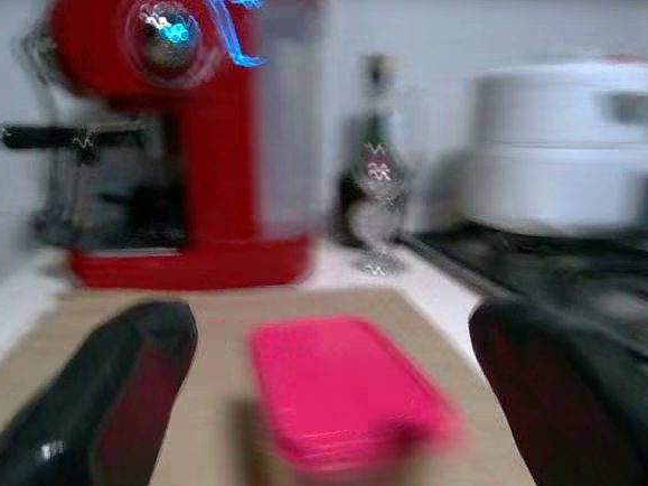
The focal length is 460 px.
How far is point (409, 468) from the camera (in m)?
0.151
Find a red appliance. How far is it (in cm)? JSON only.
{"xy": [190, 62], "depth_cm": 38.8}
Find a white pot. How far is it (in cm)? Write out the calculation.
Pixel: (532, 190)
Edge pixels: (556, 234), (557, 148)
Span in the image = sqrt((557 - 556)^2 + (234 - 148)^2) = 86 px
True span ≈ 9.0 cm
Depth = focal length * true span / span in the image = 460 * 9.0 / 86 = 48.1 cm
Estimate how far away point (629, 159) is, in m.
0.463
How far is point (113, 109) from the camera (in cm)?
42.8
